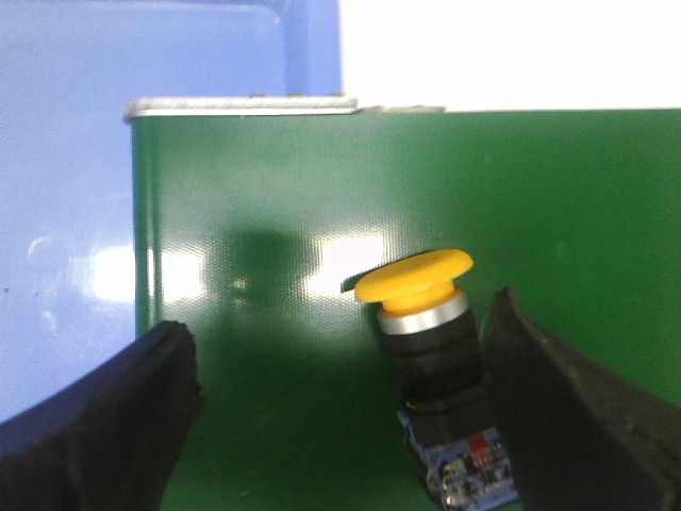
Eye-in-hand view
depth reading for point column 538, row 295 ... 19.4 cm.
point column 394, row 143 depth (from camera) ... 19.0 cm.
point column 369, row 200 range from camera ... 18.8 cm.
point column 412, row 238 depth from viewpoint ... 18.9 cm.
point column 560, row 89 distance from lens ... 26.7 cm.
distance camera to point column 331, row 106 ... 18.7 cm.
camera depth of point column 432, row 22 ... 26.4 cm.
